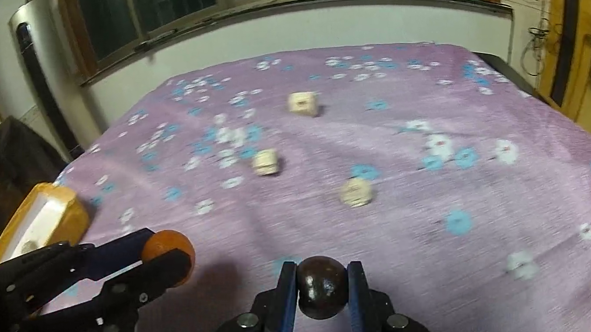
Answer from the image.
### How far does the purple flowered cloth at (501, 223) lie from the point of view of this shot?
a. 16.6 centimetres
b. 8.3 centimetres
a. 16.6 centimetres

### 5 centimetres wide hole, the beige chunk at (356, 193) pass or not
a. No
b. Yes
b. Yes

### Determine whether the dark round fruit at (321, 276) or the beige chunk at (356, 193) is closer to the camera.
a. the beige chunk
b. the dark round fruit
b. the dark round fruit

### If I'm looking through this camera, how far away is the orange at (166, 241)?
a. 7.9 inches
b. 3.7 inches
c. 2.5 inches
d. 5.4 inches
d. 5.4 inches

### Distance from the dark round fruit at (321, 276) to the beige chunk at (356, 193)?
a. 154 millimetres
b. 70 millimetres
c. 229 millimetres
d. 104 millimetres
d. 104 millimetres

